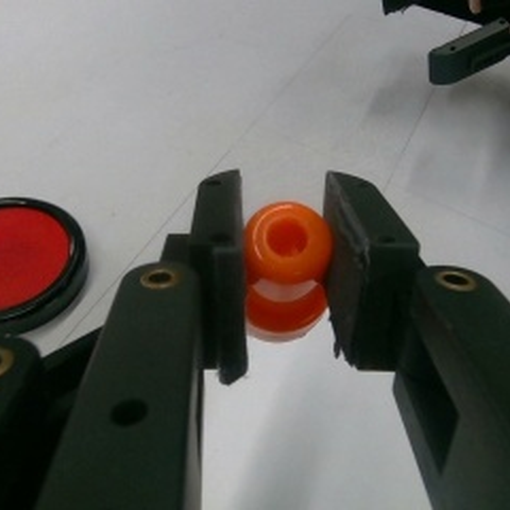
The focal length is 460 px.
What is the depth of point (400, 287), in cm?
8.5
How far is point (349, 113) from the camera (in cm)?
31.2
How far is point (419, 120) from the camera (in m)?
0.318
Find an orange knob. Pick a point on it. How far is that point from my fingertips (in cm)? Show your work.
Where the fingertips would meet: pixel (271, 235), depth: about 10.8 cm
Orange knob: pixel (285, 230), depth: about 10.5 cm
Forward = object depth - fingertip depth = 10.5 - 10.8 = -0.3 cm
Right of the fingertips: about 0.3 cm
Down from the fingertips: about -0.1 cm
Distance = sqrt(forward^2 + right^2 + down^2) = sqrt((-0.3)^2 + 0.3^2 + (-0.1)^2) = 0.4 cm
